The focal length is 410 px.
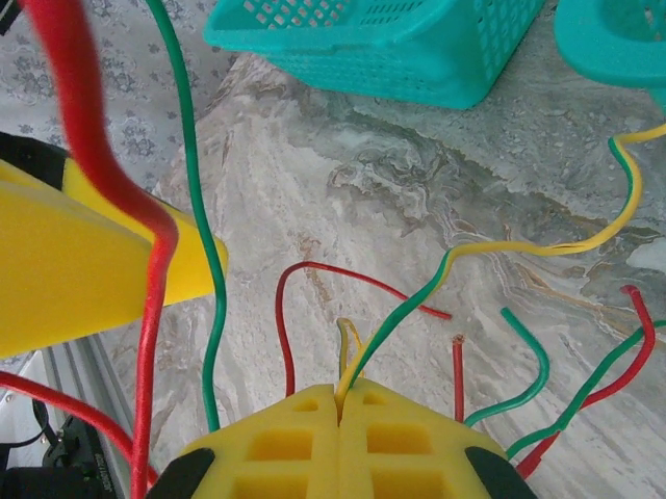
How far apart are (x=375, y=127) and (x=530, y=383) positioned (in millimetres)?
220

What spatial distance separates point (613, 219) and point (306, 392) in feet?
0.614

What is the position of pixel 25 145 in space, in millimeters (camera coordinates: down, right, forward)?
(-34, -101, 131)

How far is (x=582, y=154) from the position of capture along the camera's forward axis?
21.9 centimetres

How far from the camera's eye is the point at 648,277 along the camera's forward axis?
180 millimetres

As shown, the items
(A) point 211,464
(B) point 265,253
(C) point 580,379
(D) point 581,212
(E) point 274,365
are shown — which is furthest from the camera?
(B) point 265,253

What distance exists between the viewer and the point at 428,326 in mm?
234

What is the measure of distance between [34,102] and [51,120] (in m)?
0.024

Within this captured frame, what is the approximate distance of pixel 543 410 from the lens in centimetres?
18.4

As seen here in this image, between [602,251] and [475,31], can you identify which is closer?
[602,251]

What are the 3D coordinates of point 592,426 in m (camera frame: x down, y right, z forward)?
(0.075, 0.110, 0.171)

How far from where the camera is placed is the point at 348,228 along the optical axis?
301mm

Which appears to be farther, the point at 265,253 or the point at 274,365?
the point at 265,253

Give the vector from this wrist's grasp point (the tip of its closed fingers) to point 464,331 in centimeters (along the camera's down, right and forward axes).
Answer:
(0.9, 6.9, 12.6)

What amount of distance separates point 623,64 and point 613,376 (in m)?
0.128

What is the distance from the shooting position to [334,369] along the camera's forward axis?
0.850ft

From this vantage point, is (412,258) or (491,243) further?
(412,258)

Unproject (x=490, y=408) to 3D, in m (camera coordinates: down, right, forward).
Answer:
(0.077, 0.076, 0.196)

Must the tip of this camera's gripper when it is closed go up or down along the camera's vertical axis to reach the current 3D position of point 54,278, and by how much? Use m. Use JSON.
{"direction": "up", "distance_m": 0.031}

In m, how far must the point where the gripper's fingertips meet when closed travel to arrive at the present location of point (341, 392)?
0.011

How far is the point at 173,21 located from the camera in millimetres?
537

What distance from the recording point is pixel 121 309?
7.3cm

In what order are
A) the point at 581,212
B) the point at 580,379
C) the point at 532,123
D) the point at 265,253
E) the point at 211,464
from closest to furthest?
the point at 211,464 → the point at 580,379 → the point at 581,212 → the point at 532,123 → the point at 265,253

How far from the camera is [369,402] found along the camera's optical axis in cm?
8.2

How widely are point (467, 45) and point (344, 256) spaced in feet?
0.497

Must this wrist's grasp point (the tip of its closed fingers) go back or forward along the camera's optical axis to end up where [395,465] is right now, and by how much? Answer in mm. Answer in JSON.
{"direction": "back", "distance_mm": 34}

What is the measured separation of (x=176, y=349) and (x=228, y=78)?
36.2 centimetres
